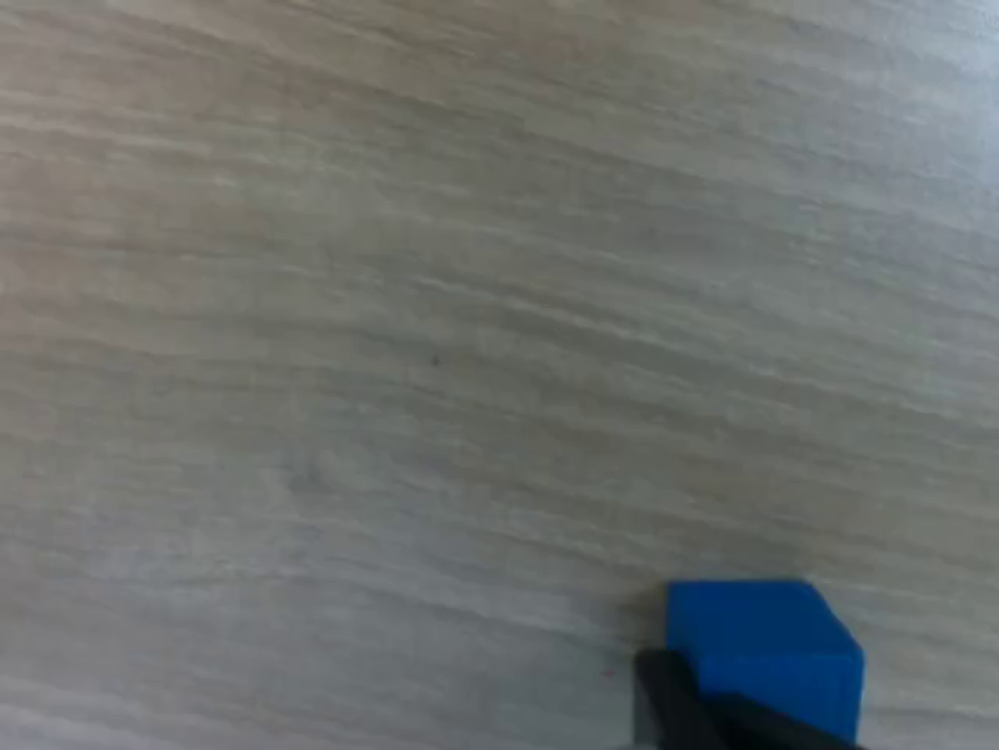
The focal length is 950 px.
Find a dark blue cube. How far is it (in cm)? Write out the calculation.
Location: (768, 641)
Opposite edges: (667, 611), (862, 673)
Size in the image = √((862 − 667)² + (673 − 611)²) = 205 px
Real size ≈ 3.4 cm
Distance from the camera = focal length × real size / size in the image = 950 × 3.4 / 205 = 15.8 cm
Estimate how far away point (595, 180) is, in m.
0.15
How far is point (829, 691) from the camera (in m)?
0.14
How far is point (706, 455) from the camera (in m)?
0.16
